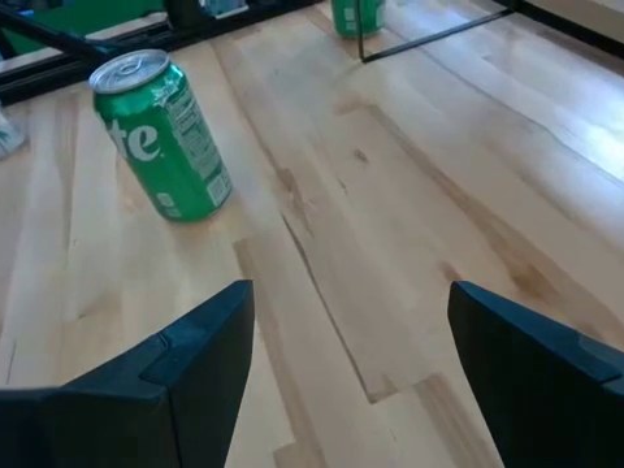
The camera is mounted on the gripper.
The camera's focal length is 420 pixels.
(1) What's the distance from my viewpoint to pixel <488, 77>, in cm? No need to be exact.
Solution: 41cm
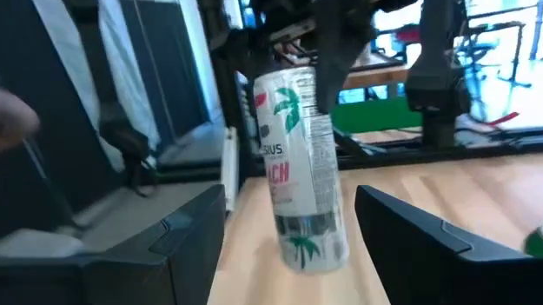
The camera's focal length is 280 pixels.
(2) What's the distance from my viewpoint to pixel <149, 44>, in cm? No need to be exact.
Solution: 222cm
